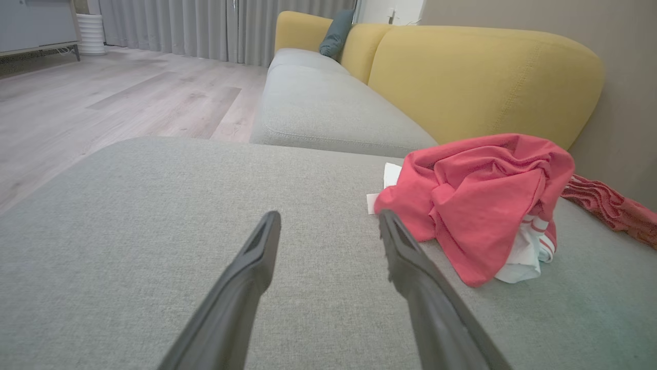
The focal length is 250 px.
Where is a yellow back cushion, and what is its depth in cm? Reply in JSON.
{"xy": [480, 81], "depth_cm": 69.4}
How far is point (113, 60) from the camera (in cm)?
235.1
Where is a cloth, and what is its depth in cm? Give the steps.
Position in the image: (480, 181)
Endpoints: (443, 250), (533, 137)
Size in the image = √((533 − 443)² + (250 − 137)²) = 144 px
Real size ≈ 14.5 cm
Depth = focal length × real size ÷ size in the image = 250 × 14.5 ÷ 144 = 25.2 cm
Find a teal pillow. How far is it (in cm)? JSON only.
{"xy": [331, 45], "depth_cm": 223.0}
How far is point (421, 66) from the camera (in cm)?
100.3
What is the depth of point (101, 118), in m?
1.27
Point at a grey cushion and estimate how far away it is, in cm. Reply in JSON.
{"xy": [322, 112], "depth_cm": 72.6}
